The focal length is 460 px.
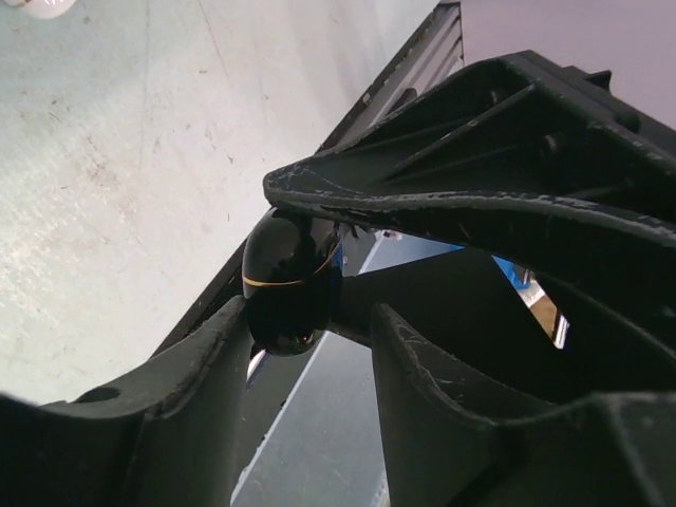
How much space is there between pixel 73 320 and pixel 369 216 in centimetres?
18.5

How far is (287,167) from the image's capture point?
14.0cm

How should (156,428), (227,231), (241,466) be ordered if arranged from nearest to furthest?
(156,428), (227,231), (241,466)

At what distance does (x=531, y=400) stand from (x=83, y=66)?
237mm

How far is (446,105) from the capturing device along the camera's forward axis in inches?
5.38

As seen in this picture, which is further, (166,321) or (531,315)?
(166,321)

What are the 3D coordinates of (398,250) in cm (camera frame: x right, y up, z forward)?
(7.7, 0.3, 58.8)

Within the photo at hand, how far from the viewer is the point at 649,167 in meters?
0.087

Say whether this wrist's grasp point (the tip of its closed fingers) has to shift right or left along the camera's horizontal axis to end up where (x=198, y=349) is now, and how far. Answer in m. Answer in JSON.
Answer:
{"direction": "left", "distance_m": 0.021}

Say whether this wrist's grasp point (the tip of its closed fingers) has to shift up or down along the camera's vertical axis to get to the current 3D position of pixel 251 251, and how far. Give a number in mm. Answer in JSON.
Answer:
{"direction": "up", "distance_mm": 18}

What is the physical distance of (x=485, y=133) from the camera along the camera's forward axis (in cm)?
12.2

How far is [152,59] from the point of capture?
0.245 m

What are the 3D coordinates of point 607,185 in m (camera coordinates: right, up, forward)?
(0.056, 0.014, 0.097)

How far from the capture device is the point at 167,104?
0.844 ft

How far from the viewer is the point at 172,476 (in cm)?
7.0

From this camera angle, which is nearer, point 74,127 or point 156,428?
point 156,428

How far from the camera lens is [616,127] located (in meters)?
0.095

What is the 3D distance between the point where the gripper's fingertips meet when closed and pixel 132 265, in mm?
150

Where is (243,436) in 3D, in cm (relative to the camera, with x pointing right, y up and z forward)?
(-7.6, -14.6, 35.7)

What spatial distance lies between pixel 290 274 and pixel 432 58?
56.1 cm

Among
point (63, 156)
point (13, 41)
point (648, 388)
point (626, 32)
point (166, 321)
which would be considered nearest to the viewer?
point (648, 388)

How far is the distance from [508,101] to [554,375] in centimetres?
8.0

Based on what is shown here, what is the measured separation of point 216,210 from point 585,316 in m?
0.236

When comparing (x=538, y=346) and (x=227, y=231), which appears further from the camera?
(x=227, y=231)

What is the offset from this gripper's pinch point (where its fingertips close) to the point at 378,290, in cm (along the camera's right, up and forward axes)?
(2.4, 0.4, 2.2)

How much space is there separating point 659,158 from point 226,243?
271mm

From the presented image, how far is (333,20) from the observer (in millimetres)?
395
